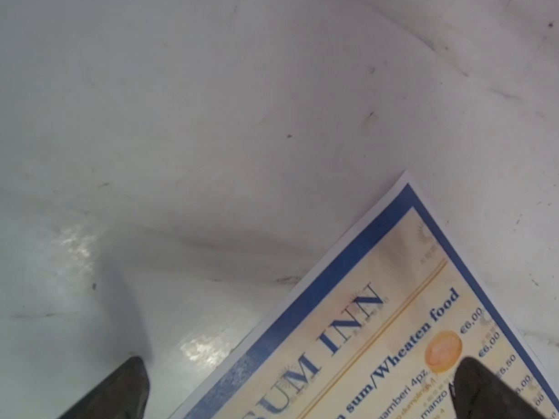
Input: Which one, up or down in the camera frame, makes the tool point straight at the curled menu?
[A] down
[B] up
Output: A
